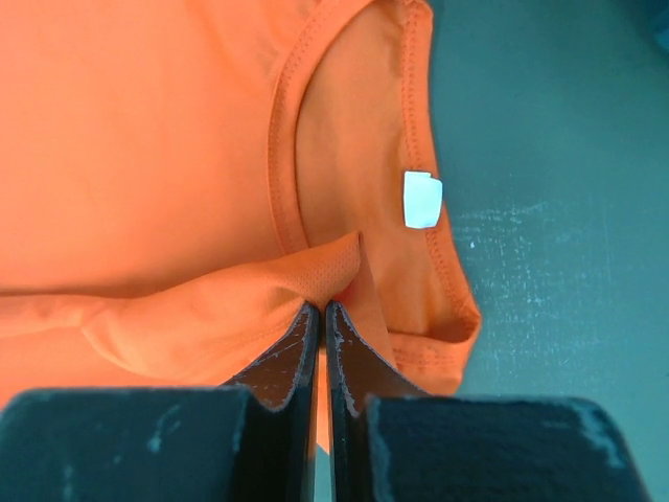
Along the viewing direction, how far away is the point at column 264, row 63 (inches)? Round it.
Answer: Approximately 8 inches.
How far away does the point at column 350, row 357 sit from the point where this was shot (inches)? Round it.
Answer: Somewhere near 4 inches.
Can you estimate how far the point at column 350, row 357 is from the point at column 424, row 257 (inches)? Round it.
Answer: Close to 5 inches.
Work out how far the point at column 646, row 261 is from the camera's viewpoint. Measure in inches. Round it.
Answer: It's 8 inches away.
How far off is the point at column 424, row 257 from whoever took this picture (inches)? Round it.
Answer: About 8 inches from the camera.
